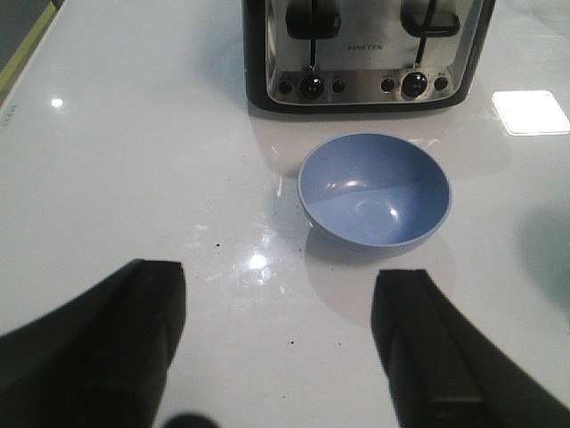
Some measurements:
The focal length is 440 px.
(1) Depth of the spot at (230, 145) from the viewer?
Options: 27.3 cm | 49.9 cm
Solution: 49.9 cm
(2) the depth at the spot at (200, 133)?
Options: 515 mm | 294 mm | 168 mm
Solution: 515 mm
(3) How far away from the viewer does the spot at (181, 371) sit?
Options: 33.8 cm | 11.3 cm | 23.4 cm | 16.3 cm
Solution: 33.8 cm
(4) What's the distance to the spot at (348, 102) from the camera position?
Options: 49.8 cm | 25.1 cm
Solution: 49.8 cm
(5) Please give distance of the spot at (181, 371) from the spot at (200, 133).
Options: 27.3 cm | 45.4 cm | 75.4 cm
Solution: 27.3 cm
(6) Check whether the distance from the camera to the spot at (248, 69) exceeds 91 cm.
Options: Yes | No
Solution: No
